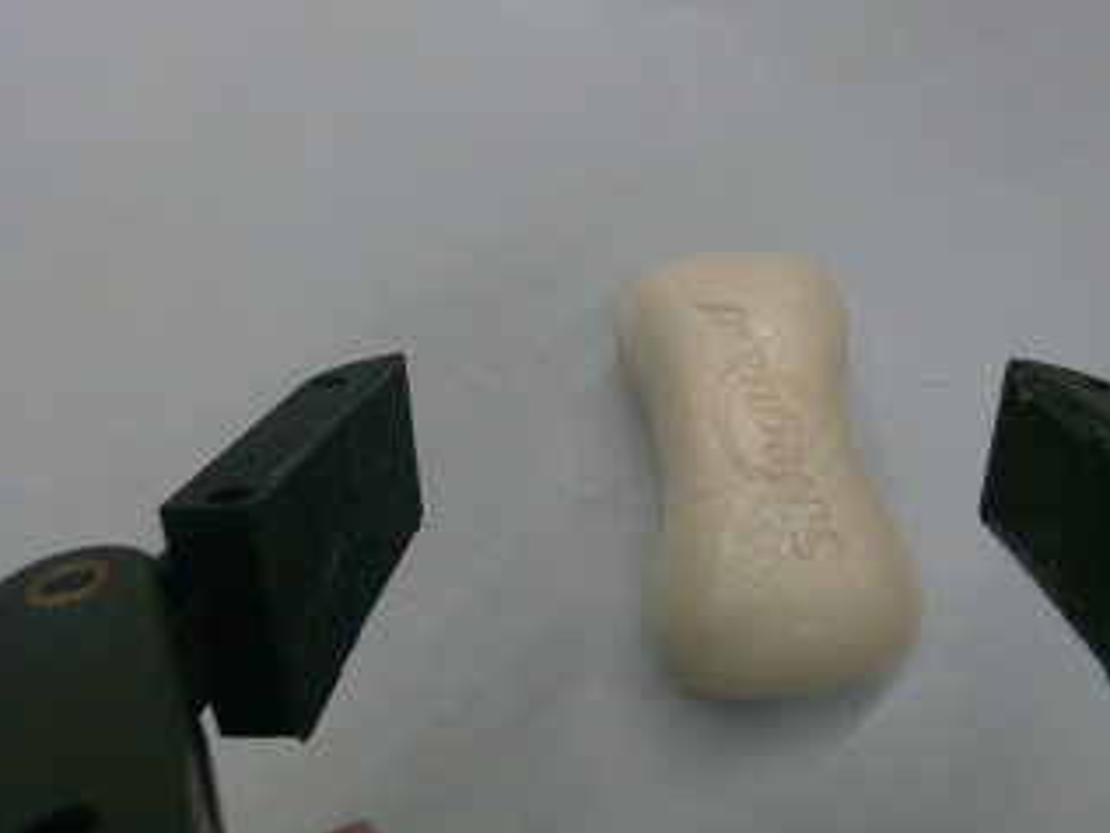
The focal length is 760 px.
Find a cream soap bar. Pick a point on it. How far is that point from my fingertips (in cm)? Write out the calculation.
Where the fingertips would meet: at (688, 387), depth ≈ 10.8 cm
Cream soap bar: at (772, 477), depth ≈ 14.1 cm
Ahead = object depth − fingertip depth = 14.1 − 10.8 = 3.3 cm
Right of the fingertips ≈ 1.7 cm
Down from the fingertips ≈ 1.5 cm
Distance = √(ahead² + right² + down²) = √(3.3² + 1.7² + 1.5²) = 4.0 cm
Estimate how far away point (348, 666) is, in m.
0.155
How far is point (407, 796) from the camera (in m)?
0.145
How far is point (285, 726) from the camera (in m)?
0.075
